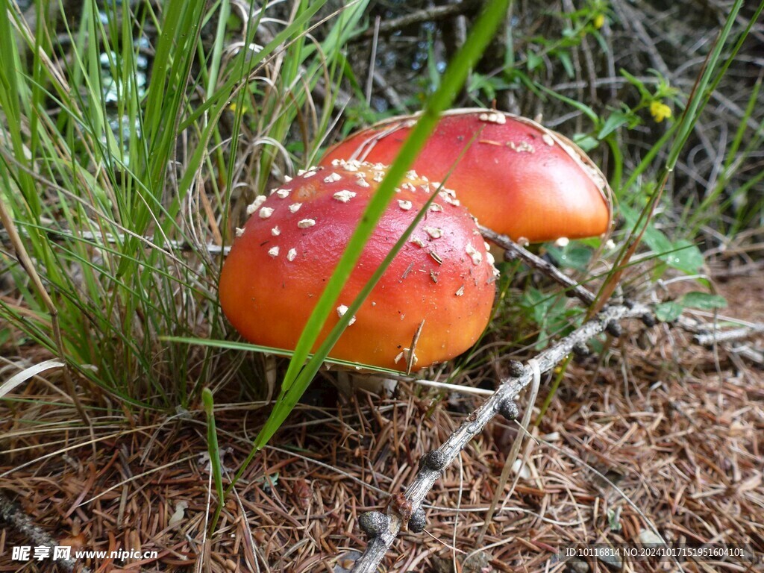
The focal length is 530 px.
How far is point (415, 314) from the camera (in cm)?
27.1
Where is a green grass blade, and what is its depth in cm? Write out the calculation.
Location: (213, 451)
Opposite edges: (208, 388), (214, 530)
Size in the image = sqrt((214 - 208)**2 + (530 - 388)**2) = 142 px
Real size ~ 5.5 cm
Distance = focal length * real size / size in the image = 530 * 5.5 / 142 = 20.5 cm
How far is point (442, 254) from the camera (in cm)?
28.5
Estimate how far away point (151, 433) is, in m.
0.31
